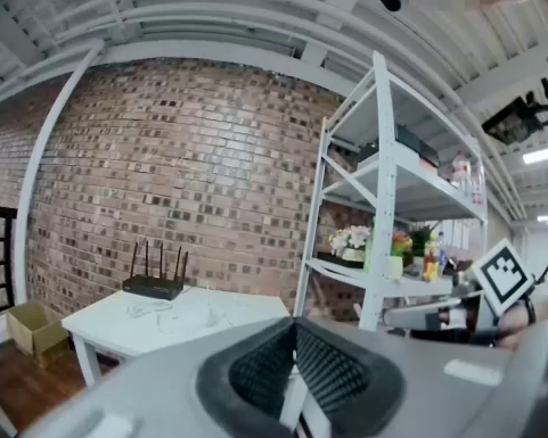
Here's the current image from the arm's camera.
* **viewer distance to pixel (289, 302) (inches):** 38
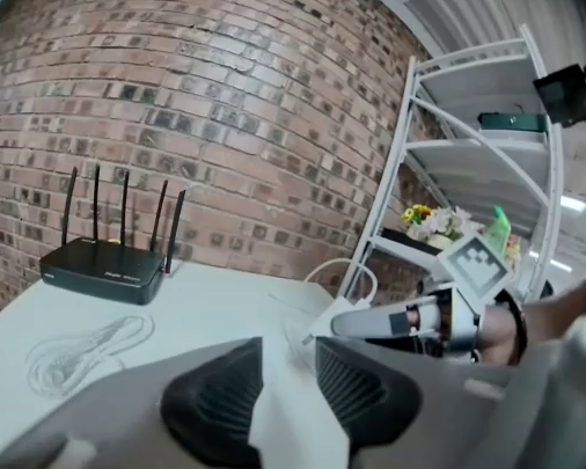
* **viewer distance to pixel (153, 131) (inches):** 14
